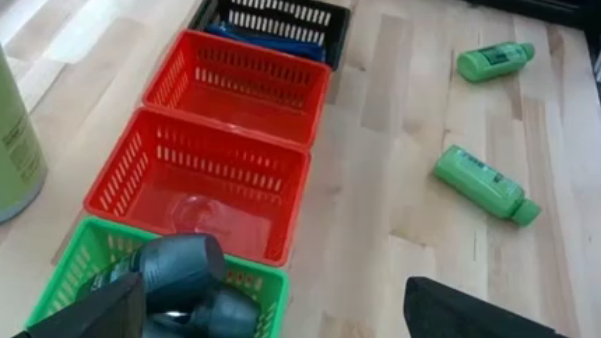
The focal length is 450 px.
### Turn this picture through a half turn: is the green bottle near (478, 182) then on the right or left of it?
Left

### To grab the green basket near (106, 239), should the gripper move toward the left or right side of the image?
Left

### Moving the green bottle near (478, 182) away from the photo's centre by pushing: which side is the pusher on, left or right?
Left

